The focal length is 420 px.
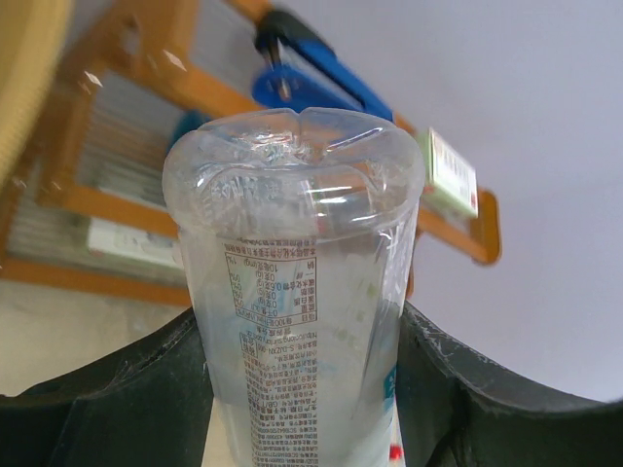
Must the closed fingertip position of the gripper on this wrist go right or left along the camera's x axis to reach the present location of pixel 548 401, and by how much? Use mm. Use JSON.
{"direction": "right", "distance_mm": 32}

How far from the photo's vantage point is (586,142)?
544 mm

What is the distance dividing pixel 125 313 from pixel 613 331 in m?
0.735

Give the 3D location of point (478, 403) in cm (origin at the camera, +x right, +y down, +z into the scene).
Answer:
(2.4, 2.5, 5.9)

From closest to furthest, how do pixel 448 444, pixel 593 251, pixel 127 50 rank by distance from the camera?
1. pixel 448 444
2. pixel 127 50
3. pixel 593 251

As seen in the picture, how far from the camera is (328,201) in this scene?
0.318ft

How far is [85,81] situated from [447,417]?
13.06 inches

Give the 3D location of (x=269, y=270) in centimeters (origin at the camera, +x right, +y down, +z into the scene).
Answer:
(-1.0, 0.9, 10.0)

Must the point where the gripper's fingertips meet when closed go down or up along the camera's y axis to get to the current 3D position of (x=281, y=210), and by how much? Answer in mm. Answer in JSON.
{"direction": "up", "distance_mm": 31}

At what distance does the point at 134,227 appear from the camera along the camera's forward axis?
0.340 m

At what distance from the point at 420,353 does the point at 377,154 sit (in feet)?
0.169

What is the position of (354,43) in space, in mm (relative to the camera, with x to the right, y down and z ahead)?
(40, -175, 384)

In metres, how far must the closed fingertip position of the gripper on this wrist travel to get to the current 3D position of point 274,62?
0.179

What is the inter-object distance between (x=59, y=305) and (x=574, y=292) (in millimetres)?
770

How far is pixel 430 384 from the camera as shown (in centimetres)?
8.3

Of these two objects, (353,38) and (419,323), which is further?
(353,38)

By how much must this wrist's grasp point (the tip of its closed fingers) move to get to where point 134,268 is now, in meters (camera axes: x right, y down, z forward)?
(-0.197, 0.013, 0.328)

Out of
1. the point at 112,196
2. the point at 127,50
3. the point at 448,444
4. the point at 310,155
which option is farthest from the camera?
the point at 112,196

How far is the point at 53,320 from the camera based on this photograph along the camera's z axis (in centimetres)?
42.6

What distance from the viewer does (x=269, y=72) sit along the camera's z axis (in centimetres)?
26.0

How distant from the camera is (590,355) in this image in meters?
0.677

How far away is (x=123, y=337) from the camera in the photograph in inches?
18.68

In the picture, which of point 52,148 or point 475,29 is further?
point 475,29

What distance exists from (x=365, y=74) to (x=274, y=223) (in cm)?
36.9

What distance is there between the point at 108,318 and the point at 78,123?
24.1 cm

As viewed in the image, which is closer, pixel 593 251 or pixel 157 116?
pixel 157 116

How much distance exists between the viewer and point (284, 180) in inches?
3.81
